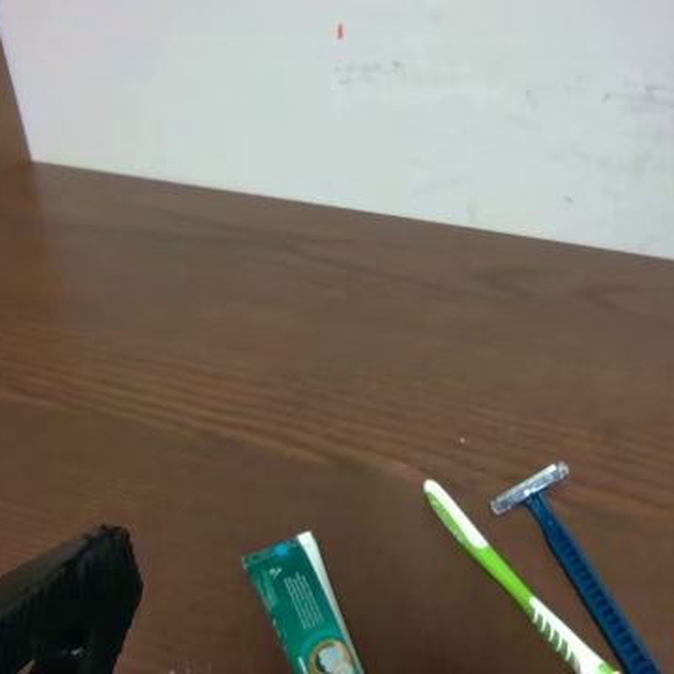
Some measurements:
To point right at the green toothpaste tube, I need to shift 5.3 cm to the left and 13.5 cm down.
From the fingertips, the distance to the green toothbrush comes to 18.7 cm.
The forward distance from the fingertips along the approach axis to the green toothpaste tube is 12.1 cm.
